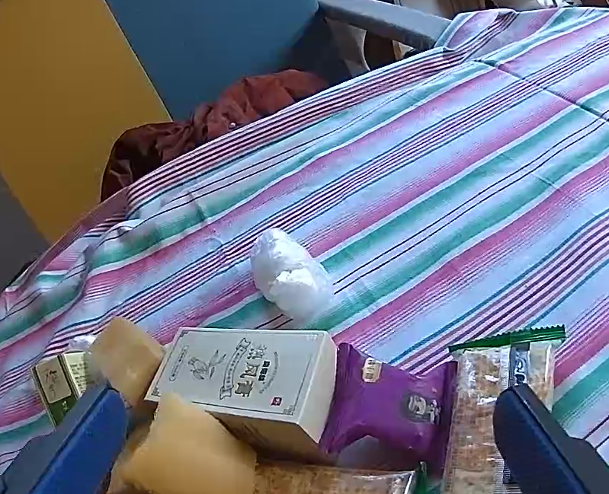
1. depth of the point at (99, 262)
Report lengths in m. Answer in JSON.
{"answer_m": 0.401}
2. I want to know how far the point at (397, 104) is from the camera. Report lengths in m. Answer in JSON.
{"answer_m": 0.448}
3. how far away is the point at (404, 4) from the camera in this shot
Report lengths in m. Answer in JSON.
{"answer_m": 1.178}
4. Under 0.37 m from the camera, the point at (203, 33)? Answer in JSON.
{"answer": false}
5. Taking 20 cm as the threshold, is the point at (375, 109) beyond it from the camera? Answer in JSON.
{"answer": true}
